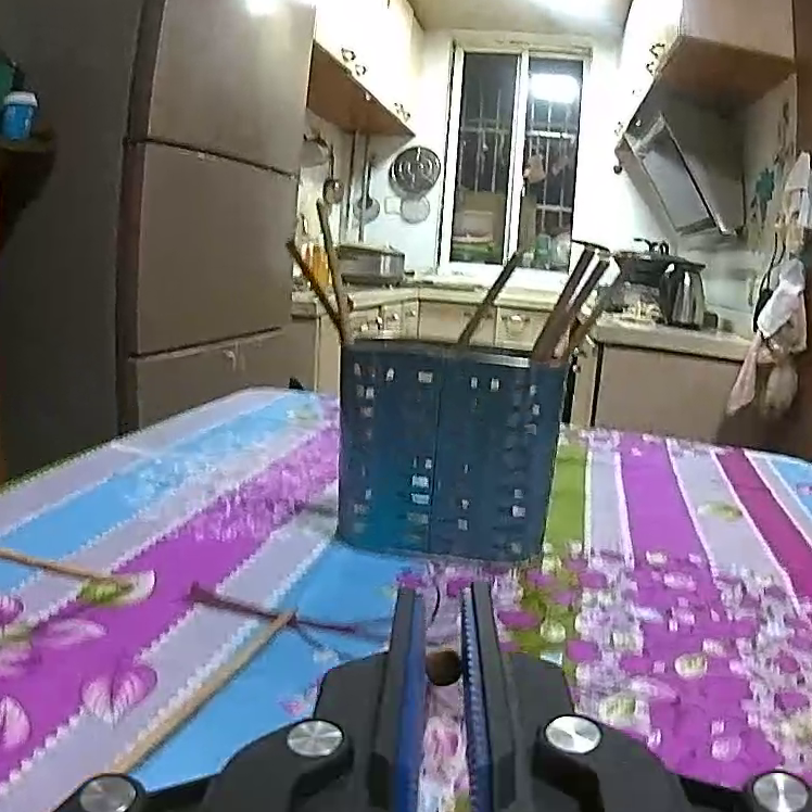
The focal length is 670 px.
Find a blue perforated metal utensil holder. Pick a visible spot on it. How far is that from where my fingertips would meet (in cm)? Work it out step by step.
Where the fingertips would meet: pixel (450, 633), depth: about 12.9 cm
Blue perforated metal utensil holder: pixel (449, 433), depth: about 42.5 cm
Forward = object depth - fingertip depth = 42.5 - 12.9 = 29.6 cm
Right of the fingertips: about 0.2 cm
Down from the fingertips: about -4.6 cm
Total distance = sqrt(forward^2 + right^2 + down^2) = sqrt(29.6^2 + 0.2^2 + (-4.6)^2) = 30.0 cm
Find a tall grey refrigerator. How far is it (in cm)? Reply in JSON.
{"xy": [154, 27], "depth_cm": 83.7}
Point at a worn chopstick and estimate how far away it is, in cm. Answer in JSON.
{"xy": [322, 296], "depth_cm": 42.8}
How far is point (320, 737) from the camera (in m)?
0.078
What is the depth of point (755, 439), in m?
1.779
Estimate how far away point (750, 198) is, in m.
2.106
